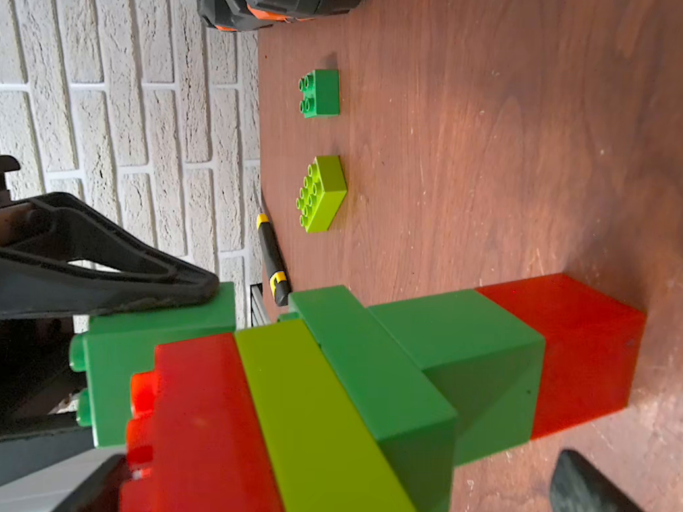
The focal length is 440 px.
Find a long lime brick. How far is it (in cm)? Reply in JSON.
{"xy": [295, 383], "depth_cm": 9.6}
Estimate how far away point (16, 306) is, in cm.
13.1
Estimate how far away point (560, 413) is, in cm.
12.5
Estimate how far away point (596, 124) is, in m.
0.14
